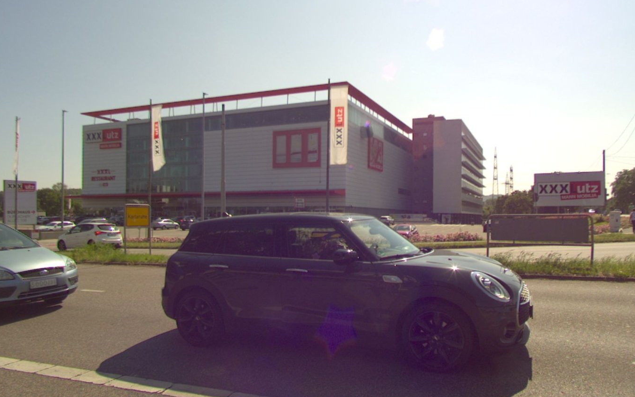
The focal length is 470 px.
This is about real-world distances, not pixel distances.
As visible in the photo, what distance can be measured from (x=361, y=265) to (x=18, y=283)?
210 inches

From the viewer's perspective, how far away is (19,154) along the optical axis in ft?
144

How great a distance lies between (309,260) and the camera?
4965 mm

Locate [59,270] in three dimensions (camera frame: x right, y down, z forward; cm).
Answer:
(-410, 113, 755)

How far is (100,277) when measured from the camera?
1181 cm

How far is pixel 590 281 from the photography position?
28.7ft

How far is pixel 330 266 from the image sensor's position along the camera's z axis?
4.62 m

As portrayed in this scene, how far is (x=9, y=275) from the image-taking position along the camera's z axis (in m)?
6.88

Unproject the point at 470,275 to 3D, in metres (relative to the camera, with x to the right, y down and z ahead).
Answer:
(1.34, 0.66, 4.09)

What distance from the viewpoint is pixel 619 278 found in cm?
855

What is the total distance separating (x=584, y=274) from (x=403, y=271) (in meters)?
6.46

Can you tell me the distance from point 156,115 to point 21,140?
15.5 meters

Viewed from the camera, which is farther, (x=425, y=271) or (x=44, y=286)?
(x=44, y=286)

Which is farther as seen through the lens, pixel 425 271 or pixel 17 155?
pixel 17 155

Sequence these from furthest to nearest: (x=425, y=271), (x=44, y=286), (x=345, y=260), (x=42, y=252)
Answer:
(x=42, y=252), (x=44, y=286), (x=345, y=260), (x=425, y=271)

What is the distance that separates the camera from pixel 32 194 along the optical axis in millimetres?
47769

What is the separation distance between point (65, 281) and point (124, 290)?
97.4 inches

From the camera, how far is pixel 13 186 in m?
46.1

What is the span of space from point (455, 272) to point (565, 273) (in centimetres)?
618

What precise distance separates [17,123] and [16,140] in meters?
1.67

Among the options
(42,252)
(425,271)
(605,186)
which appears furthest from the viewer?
(605,186)

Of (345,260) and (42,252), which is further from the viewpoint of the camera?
(42,252)

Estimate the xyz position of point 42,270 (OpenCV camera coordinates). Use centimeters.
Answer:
(-420, 108, 724)
